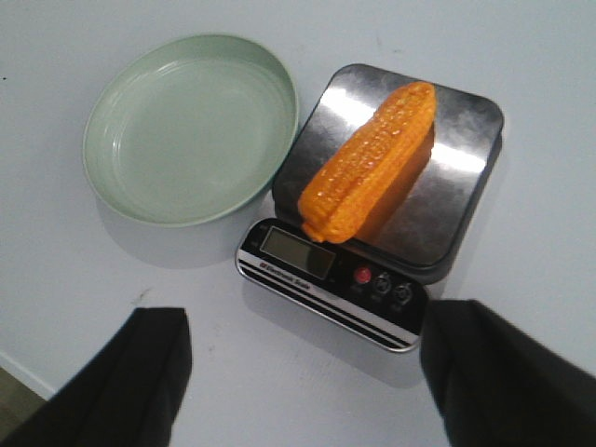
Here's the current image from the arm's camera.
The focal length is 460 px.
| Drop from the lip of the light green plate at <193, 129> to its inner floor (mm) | 20 |
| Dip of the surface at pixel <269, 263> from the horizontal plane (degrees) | 2 |
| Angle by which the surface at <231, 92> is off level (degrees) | 3 |
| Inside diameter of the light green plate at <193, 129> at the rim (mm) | 188 |
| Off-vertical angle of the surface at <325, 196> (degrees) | 86 |
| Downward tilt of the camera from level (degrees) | 65 |
